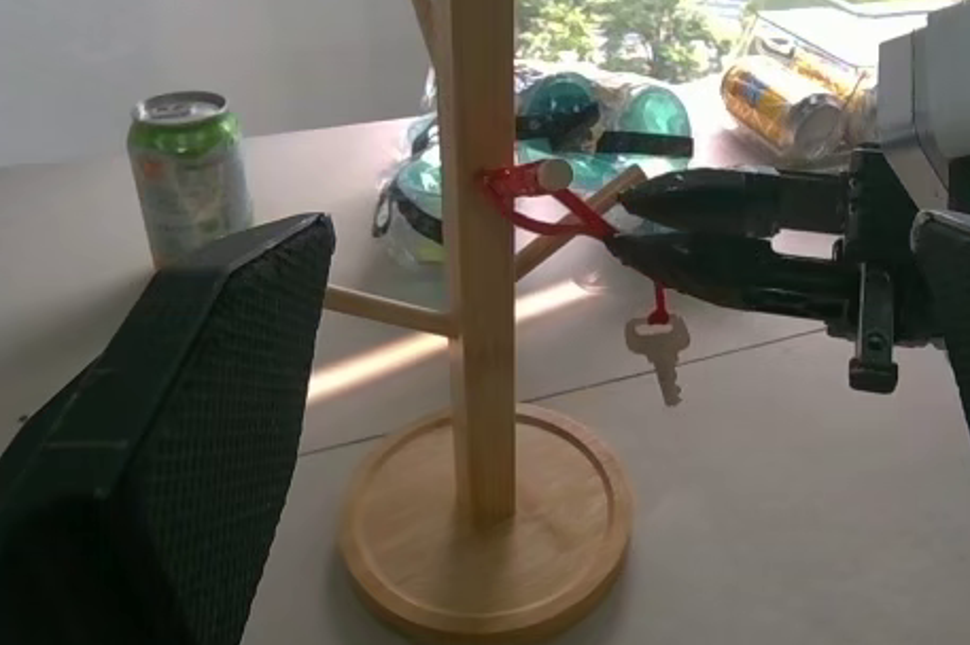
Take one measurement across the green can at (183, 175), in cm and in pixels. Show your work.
Physical span ~ 6.0 cm
Edge pixels: (137, 186), (243, 163)
Apparent span = sqrt((243 - 137)**2 + (186 - 163)**2) = 108 px
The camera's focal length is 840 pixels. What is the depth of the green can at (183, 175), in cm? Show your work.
Distance = focal length * physical span / apparent span = 840 * 6.0 / 108 = 46.7 cm
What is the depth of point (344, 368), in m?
0.426
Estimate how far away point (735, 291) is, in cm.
26.7
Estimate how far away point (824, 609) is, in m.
0.305
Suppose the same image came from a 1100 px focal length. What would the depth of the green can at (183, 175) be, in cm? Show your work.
Distance = focal length * physical span / apparent span = 1100 * 6.0 / 108 = 61.1 cm
